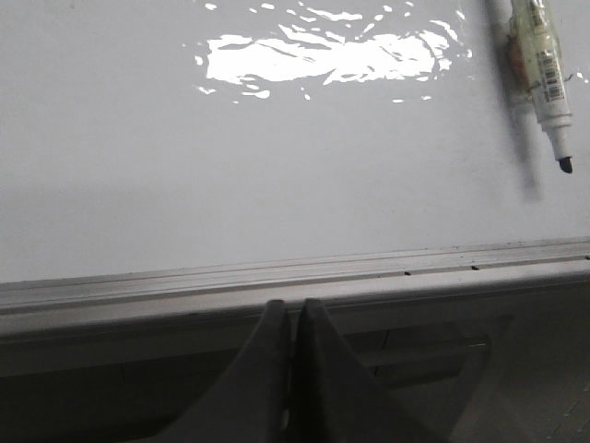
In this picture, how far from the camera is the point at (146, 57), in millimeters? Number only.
197
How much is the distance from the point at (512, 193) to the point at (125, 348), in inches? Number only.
7.3
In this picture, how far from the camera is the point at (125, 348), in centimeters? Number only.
17.5
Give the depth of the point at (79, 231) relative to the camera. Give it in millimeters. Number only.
181
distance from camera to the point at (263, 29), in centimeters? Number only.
21.0
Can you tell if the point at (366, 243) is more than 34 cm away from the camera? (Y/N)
N
